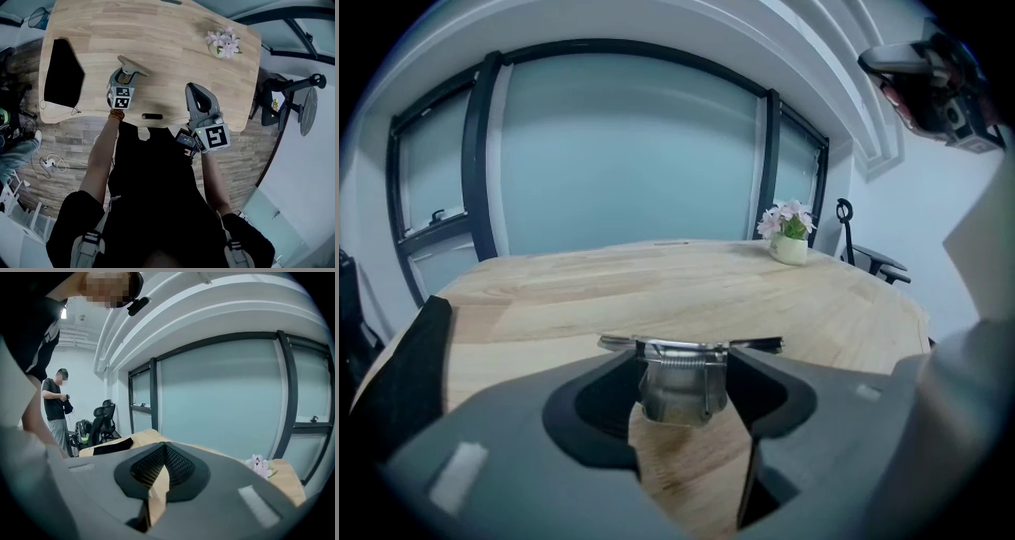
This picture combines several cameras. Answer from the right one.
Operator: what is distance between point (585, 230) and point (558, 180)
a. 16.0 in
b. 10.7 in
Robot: b.
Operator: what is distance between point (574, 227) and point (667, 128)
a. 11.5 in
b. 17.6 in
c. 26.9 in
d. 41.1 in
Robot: c.
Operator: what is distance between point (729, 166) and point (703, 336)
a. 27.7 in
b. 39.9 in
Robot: b.
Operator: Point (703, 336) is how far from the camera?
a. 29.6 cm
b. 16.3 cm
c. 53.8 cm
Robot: b.
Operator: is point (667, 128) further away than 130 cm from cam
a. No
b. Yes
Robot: a.
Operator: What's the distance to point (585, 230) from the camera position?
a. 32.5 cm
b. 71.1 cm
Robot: b.
